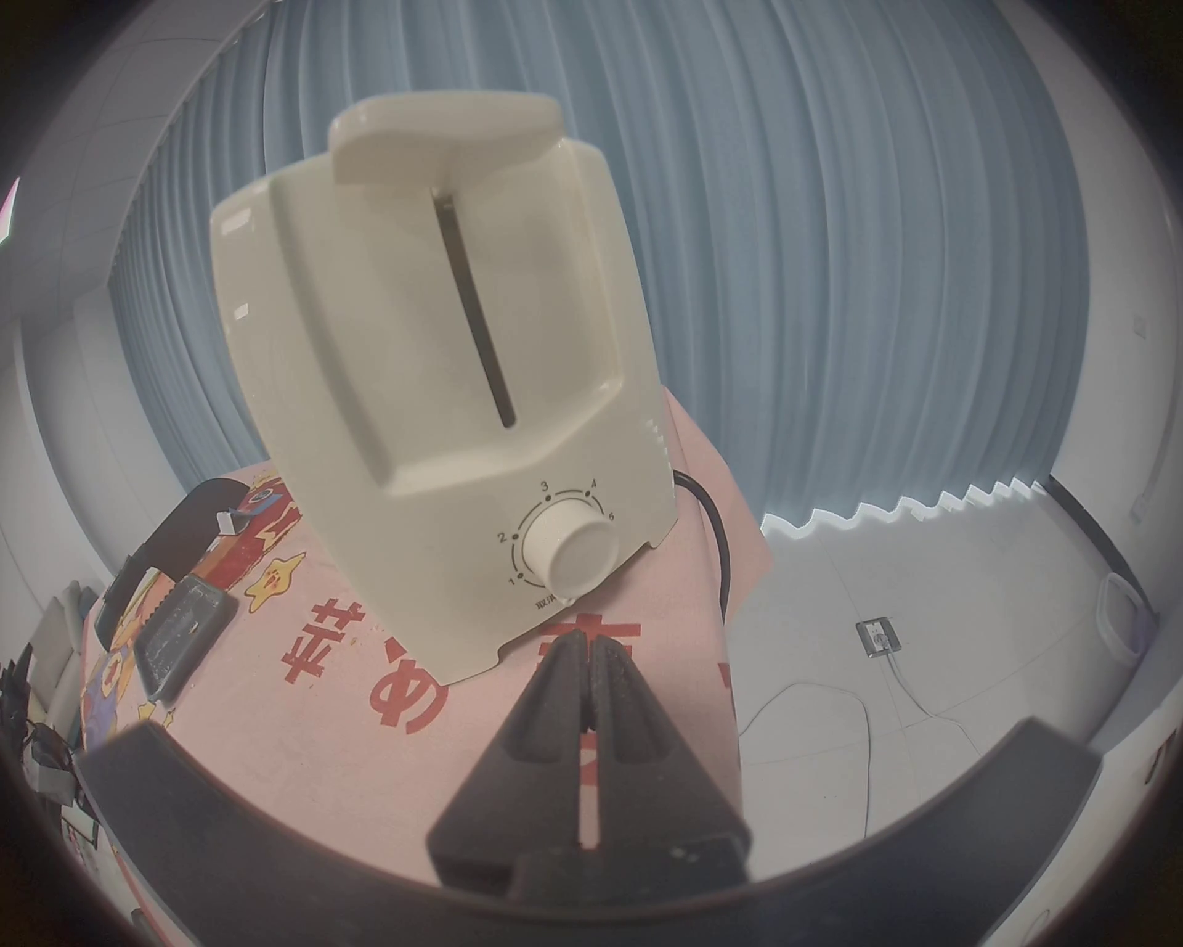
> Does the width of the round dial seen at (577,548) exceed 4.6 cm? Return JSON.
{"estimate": false}
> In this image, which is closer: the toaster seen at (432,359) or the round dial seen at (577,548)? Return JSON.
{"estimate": "toaster"}
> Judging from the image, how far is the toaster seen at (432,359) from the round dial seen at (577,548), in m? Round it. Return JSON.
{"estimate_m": 0.06}
